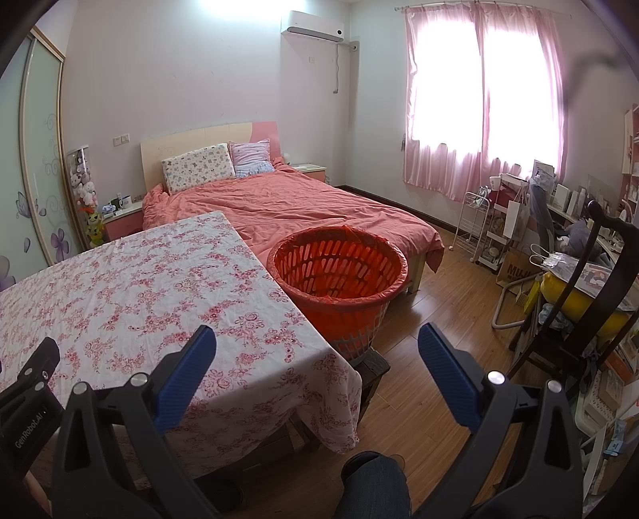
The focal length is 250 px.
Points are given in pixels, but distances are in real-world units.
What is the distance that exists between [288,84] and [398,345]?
9.582ft

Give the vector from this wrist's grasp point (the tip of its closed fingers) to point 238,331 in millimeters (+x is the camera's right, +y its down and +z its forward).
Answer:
(-108, 59, 183)

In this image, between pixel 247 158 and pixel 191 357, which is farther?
pixel 247 158

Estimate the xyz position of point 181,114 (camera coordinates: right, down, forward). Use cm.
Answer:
(-137.2, -148.3, 187.5)

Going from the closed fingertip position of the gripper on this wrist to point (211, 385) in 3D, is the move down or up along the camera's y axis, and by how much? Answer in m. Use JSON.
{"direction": "down", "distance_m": 0.106}

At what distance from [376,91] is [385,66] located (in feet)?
1.280

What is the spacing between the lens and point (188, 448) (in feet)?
0.773

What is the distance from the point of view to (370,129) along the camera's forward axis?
112.42 inches

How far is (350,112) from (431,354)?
3640 mm

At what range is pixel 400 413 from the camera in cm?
85.2

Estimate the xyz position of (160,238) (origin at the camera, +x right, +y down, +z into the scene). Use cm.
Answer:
(-41.4, -5.8, 55.0)

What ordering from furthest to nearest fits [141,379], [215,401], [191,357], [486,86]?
1. [486,86]
2. [215,401]
3. [191,357]
4. [141,379]

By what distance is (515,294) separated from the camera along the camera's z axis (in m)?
1.472

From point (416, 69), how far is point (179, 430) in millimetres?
3188

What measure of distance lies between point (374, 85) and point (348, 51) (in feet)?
2.487

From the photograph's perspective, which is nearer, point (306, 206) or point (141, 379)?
point (141, 379)

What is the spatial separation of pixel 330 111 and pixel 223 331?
10.965ft

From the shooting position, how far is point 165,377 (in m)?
0.068

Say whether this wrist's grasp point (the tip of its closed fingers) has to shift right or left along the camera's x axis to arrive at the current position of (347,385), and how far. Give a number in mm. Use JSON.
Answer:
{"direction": "right", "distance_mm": 42}

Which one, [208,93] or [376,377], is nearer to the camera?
[376,377]

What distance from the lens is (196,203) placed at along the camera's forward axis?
164.7 cm

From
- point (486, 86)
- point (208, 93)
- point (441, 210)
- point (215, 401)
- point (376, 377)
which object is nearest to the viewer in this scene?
point (215, 401)

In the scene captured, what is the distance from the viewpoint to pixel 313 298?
15.34 inches

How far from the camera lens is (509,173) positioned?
164.5cm

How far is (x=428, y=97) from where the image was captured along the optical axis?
2.024 m

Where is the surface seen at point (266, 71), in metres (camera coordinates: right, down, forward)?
(-0.580, -2.165, 2.149)

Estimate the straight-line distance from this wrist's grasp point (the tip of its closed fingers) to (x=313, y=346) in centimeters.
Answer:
18.2
